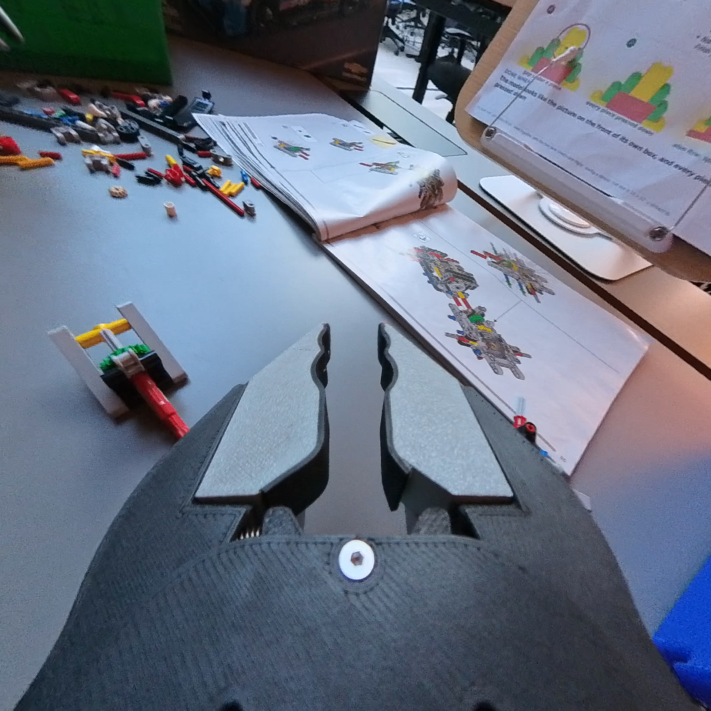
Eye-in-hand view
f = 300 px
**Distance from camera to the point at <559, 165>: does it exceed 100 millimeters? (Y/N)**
Y

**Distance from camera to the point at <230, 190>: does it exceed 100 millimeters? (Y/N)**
Y

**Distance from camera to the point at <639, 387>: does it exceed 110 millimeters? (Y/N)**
Y

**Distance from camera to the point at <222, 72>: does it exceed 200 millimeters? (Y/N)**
Y

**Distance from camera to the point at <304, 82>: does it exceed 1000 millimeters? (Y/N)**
N

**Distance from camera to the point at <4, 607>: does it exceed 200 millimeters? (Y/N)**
N

